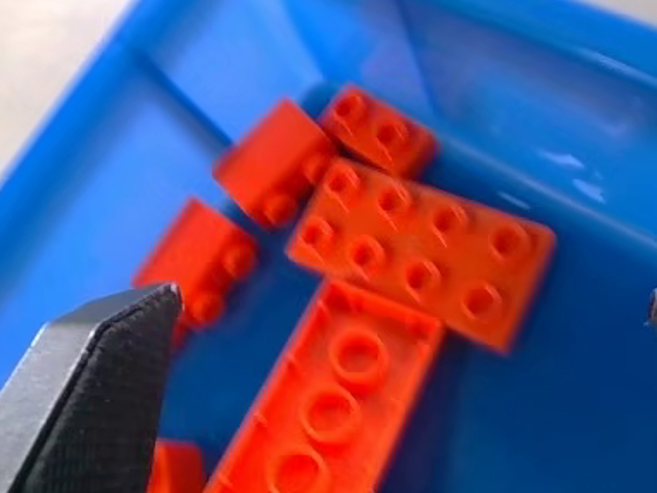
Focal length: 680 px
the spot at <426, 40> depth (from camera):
14 centimeters
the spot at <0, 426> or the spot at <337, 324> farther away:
the spot at <337, 324>
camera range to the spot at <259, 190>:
17 centimeters
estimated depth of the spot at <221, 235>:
18 centimeters
